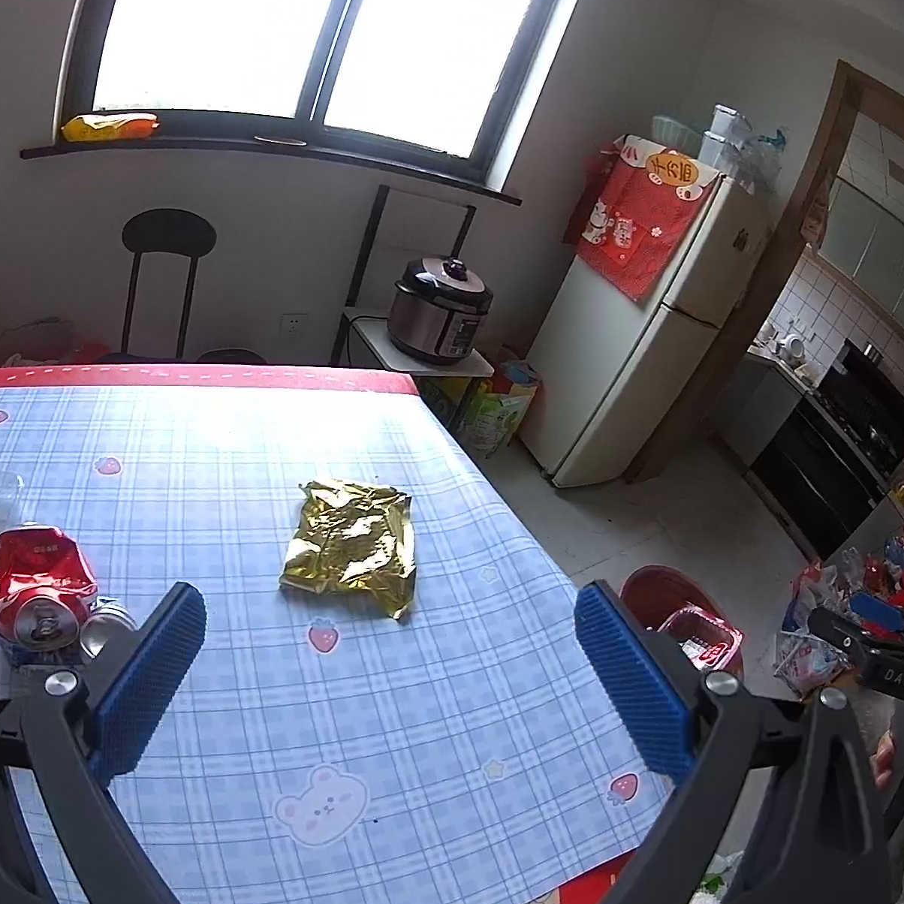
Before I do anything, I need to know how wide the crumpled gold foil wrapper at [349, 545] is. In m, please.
approximately 0.111m
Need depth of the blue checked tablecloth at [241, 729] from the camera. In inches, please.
approximately 10.9in
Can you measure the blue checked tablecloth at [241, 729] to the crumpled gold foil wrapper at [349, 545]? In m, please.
approximately 0.185m
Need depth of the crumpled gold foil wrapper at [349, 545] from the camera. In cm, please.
approximately 40.2cm
